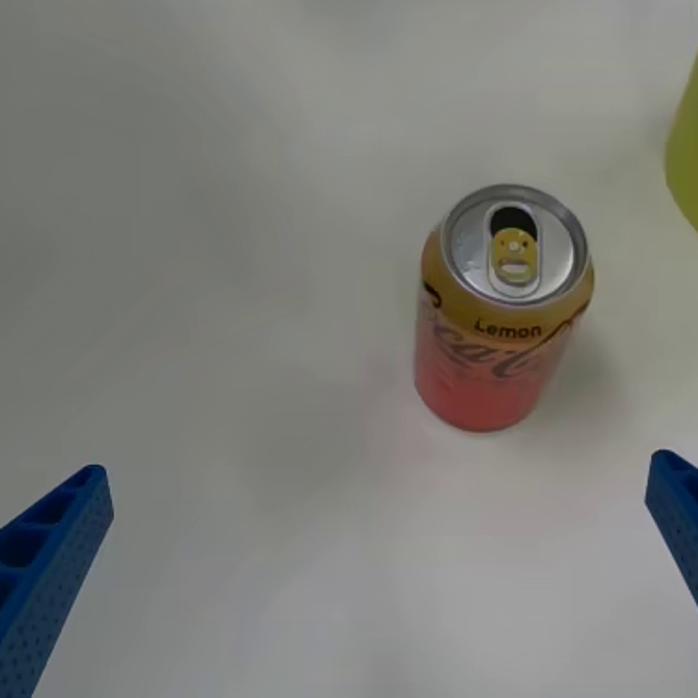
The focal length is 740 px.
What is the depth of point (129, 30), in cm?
50.5
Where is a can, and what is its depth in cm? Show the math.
Pixel: (501, 292)
Endpoints: (420, 302), (580, 314)
Size in the image = √((580 − 420)² + (314 − 302)²) = 160 px
True size ≈ 5.9 cm
Distance from the camera = focal length × true size ÷ size in the image = 740 × 5.9 ÷ 160 = 27.3 cm
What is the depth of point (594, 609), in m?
0.32
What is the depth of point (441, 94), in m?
0.48
